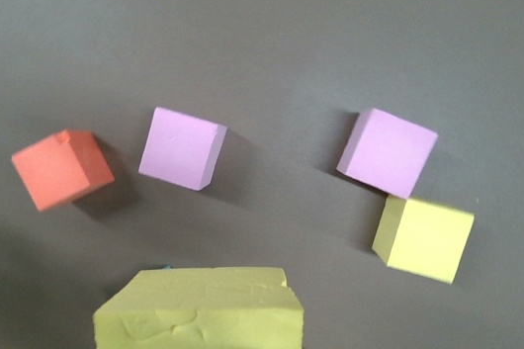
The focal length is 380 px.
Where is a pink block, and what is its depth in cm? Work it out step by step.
Location: (388, 149)
Edges: (372, 185), (401, 119)
Span in the image = √((401 - 372)² + (185 - 119)²) = 72 px
Actual span ≈ 6.1 cm
Depth = focal length · actual span / span in the image = 380 · 6.1 / 72 = 32.2 cm
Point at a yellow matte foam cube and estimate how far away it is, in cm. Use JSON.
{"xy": [199, 344], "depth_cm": 11.1}
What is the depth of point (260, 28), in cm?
37.9
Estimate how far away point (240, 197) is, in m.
0.407
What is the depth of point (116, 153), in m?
0.417
